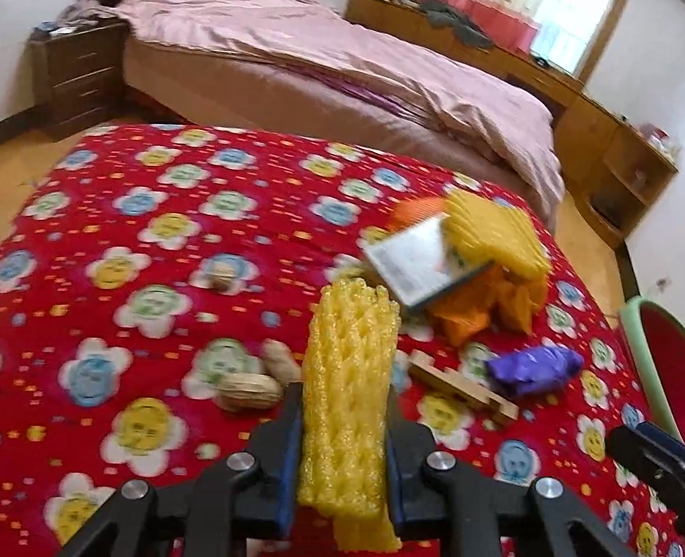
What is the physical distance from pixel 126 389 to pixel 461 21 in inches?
138.83

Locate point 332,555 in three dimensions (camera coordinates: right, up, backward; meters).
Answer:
(-0.005, -0.119, -0.120)

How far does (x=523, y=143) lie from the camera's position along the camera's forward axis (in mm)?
772

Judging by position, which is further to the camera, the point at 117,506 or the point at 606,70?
the point at 606,70

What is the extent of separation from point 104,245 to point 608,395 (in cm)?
41.0

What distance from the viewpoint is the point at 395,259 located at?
229 millimetres

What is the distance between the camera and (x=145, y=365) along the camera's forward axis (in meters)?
0.16

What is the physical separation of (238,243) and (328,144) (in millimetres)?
196

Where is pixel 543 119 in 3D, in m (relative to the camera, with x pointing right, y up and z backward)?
(0.993, 0.809, -1.448)

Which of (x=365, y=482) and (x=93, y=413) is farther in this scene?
(x=93, y=413)

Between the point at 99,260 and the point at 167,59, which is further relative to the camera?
the point at 167,59

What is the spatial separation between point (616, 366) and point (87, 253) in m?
0.45

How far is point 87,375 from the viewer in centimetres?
14.3

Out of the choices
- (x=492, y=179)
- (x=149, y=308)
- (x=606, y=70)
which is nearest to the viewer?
(x=149, y=308)

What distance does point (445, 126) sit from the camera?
2.794 feet

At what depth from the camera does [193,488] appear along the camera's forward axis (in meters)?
0.07

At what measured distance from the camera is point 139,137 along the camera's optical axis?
1.002 ft

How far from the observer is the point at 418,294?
8.51 inches

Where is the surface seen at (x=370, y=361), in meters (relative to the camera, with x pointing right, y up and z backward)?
(0.009, -0.025, -0.107)

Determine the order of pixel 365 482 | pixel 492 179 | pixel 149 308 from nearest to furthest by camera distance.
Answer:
pixel 365 482
pixel 149 308
pixel 492 179

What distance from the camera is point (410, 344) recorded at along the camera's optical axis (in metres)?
0.21

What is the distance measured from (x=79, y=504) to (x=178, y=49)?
1468 millimetres

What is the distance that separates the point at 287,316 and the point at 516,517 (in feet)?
0.54
